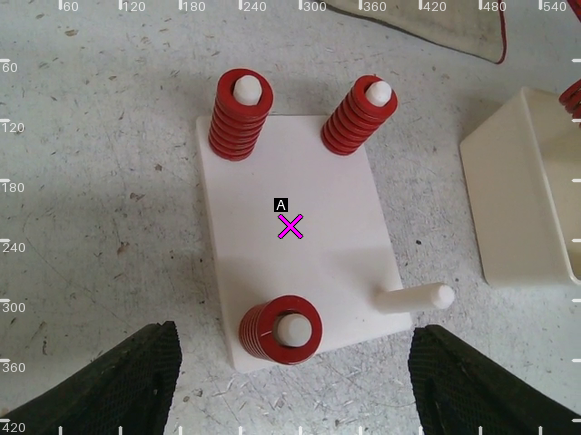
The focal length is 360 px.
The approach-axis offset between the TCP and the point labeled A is 13.2 centimeters.
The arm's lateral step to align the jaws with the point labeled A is 0.6 centimeters left.
